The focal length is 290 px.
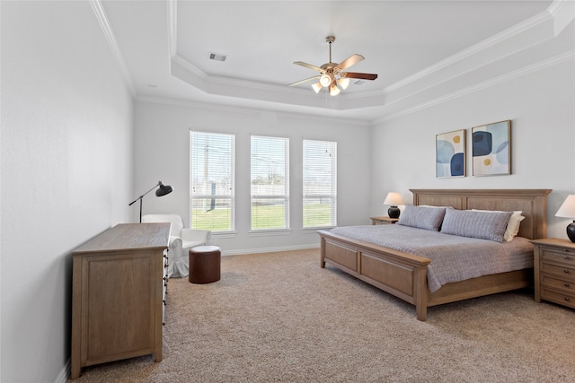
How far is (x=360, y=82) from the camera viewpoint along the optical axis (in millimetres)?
5031

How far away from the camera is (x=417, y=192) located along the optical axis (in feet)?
17.8

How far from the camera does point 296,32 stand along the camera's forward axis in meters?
3.49

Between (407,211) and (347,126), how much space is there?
2.56 m

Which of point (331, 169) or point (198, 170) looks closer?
point (198, 170)

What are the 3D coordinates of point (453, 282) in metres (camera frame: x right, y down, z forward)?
(1.71, 0.94, 3.03)

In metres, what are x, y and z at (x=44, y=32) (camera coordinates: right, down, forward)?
(-1.30, -0.85, 1.58)

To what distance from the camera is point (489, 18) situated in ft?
10.4

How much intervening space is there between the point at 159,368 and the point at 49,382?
611mm

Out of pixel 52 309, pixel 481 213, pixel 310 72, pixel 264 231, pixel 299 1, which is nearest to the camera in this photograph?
pixel 52 309

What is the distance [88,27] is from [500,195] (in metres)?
5.06

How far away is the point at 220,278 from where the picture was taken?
4.06m

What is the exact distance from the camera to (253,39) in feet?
12.0

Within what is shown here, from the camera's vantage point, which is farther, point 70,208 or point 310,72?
point 310,72

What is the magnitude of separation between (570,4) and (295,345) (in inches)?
158

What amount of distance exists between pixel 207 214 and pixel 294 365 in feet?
12.3

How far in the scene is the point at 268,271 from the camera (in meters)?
4.47

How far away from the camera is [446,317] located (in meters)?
2.90

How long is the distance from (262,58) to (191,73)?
3.73 ft

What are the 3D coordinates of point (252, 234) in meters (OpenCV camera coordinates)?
(-0.67, 0.84, 5.71)

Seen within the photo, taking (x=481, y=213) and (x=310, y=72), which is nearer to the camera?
(x=481, y=213)

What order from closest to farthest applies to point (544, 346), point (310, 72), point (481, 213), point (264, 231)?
point (544, 346) → point (481, 213) → point (310, 72) → point (264, 231)

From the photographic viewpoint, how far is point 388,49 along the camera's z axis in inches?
153
